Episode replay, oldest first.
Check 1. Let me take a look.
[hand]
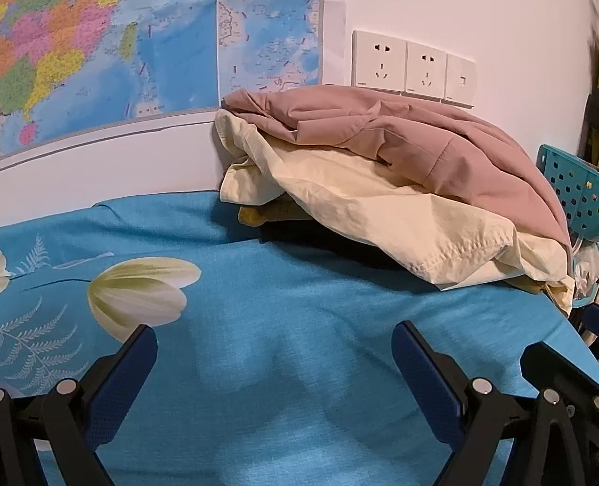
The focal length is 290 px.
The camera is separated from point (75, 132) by 0.471 m.
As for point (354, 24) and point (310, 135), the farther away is point (354, 24).
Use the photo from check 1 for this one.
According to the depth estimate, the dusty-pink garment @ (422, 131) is 0.394 m from the camera.
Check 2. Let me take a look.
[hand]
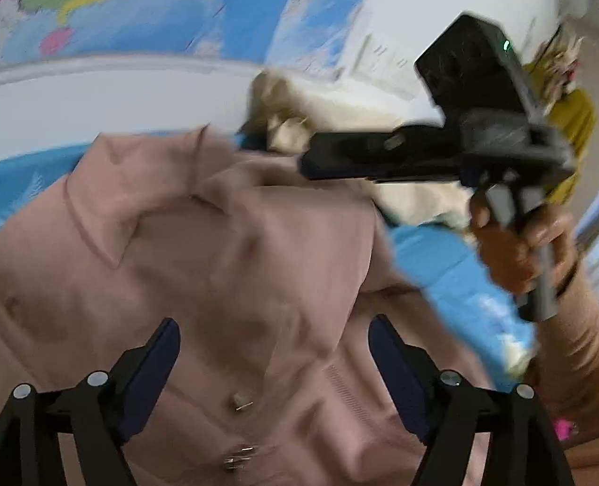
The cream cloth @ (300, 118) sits 0.357 m from the camera.
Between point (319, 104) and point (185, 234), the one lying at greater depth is point (319, 104).
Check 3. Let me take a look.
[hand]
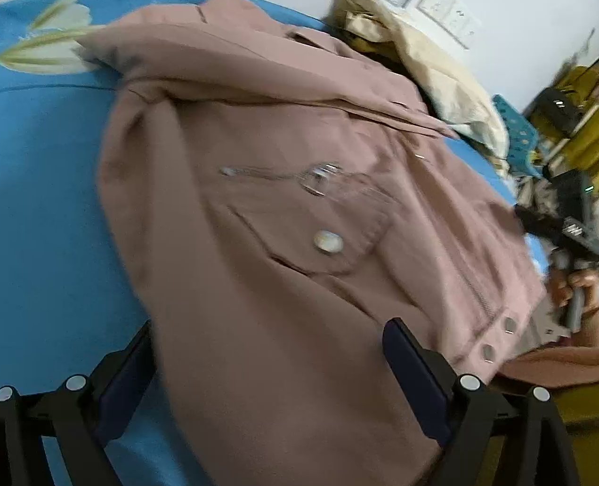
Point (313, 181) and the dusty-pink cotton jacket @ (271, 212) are 0.040 m apart.
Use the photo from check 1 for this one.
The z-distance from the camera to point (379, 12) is 0.522 m.
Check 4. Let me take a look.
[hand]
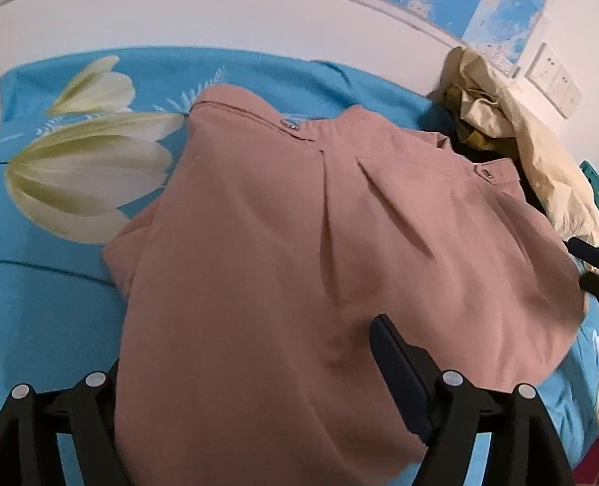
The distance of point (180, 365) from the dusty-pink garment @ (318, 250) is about 0.085 m.
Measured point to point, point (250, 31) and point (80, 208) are 0.252 m apart.
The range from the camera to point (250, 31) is 0.254 m.
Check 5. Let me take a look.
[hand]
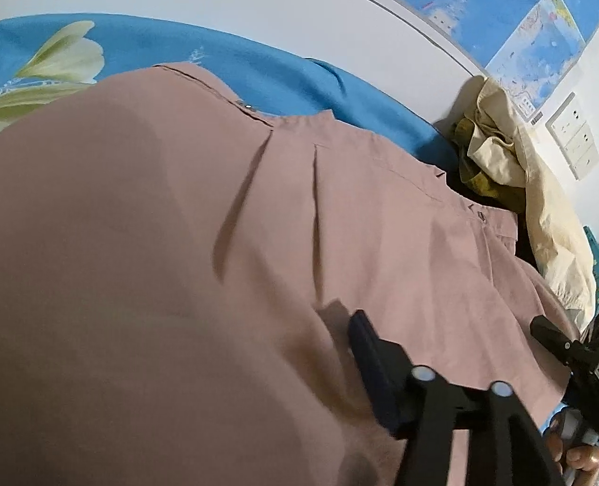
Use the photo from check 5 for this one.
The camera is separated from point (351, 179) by 0.160 m.
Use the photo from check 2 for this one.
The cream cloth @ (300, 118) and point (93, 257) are 0.294 m apart.
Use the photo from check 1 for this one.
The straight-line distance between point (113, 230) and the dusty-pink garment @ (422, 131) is 0.578 m.
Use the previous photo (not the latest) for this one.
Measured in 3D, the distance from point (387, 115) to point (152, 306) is 0.374 m.
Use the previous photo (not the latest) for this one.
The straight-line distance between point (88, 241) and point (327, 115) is 0.298 m.
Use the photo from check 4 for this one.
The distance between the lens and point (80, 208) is 0.152 m.
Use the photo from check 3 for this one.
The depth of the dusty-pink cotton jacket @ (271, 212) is 0.147 m.
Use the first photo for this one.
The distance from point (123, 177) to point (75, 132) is 0.167 m.
